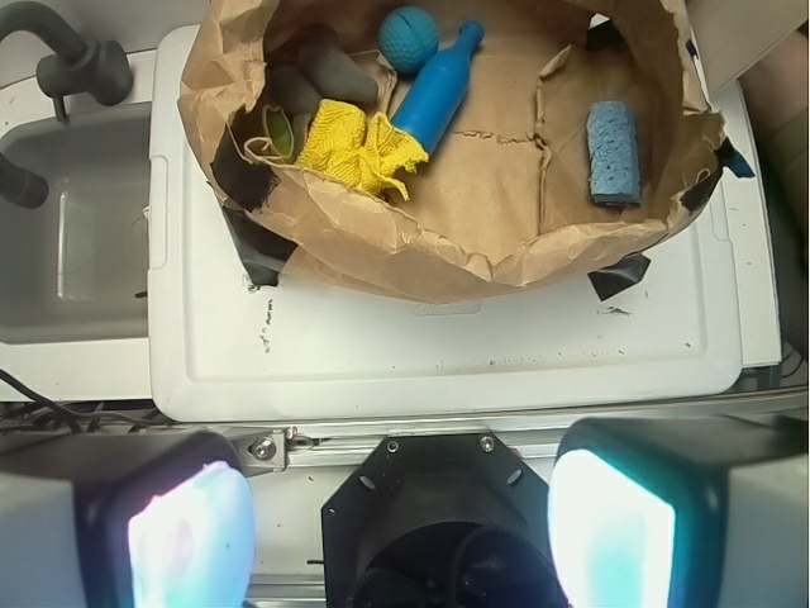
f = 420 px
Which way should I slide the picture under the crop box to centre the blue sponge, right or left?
Left.

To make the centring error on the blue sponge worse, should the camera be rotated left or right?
Left.

